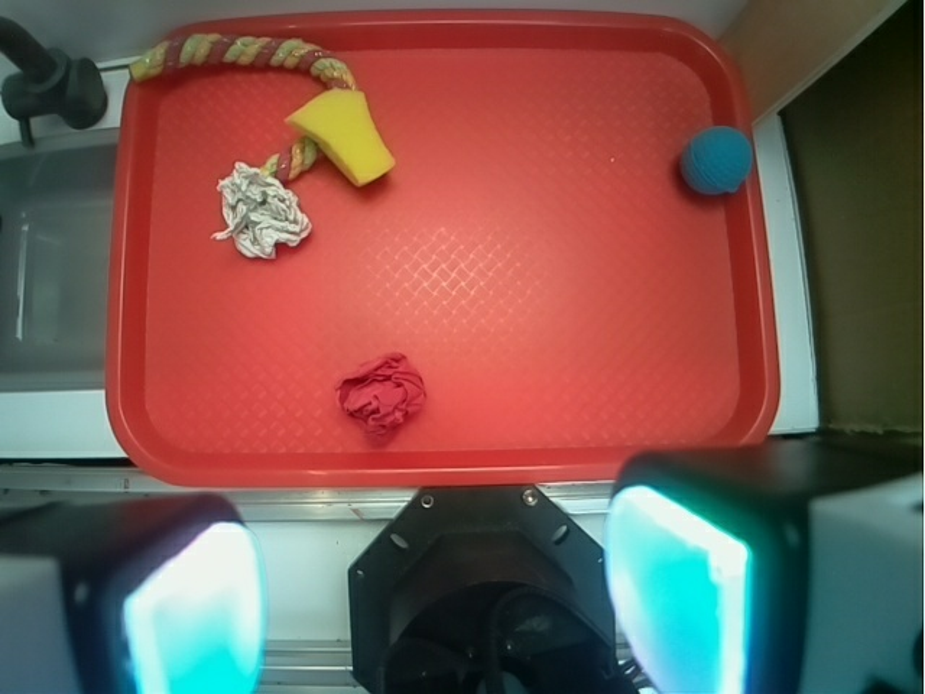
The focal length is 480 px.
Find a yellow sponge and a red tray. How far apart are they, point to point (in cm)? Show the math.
Yellow sponge: pixel (346, 139), depth ~ 27.0 cm
Red tray: pixel (578, 363), depth ~ 29.4 cm
Gap in the image plane ~ 19.0 cm
Depth gap = 29.4 - 27.0 = 2.4 cm
Straight-line distance = sqrt(gap in the image plane**2 + depth gap**2) = sqrt(19.0**2 + 2.4**2) = 19.2 cm
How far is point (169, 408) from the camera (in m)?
0.286
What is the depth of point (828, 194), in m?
0.294
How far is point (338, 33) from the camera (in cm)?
29.8
